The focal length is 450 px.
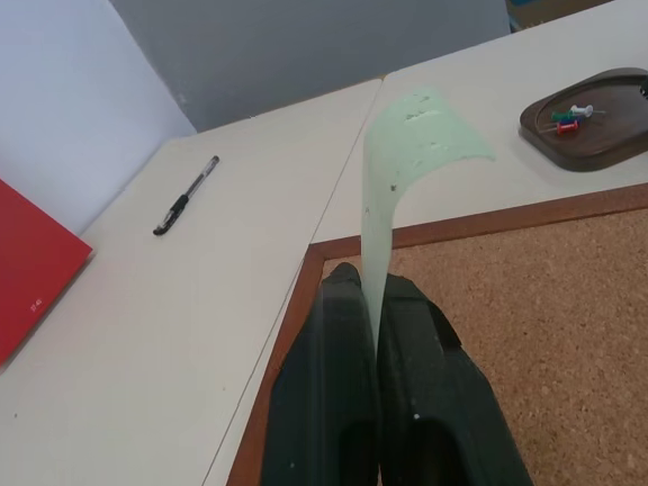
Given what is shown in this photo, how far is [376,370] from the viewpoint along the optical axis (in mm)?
62

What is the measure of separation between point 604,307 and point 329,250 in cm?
17.0

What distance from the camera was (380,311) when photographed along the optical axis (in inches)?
2.77

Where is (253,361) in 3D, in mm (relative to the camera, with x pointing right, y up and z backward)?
(-45, -76, -281)

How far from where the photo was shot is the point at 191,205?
1.704 feet

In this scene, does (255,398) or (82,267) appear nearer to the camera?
(255,398)

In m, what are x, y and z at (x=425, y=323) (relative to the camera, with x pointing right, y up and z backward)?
(0.016, -0.012, -0.068)

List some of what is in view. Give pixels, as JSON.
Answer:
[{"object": "green note", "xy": [414, 159]}]

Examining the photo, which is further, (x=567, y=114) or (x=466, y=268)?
(x=567, y=114)

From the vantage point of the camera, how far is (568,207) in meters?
0.244

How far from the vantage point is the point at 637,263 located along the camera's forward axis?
0.202m

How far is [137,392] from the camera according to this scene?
309mm

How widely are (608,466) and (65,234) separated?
54.6 cm

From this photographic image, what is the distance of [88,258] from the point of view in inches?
21.40

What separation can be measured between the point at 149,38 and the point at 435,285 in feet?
2.388

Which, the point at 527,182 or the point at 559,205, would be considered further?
the point at 527,182

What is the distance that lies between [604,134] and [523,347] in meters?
0.171

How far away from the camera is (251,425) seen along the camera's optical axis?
8.99 inches
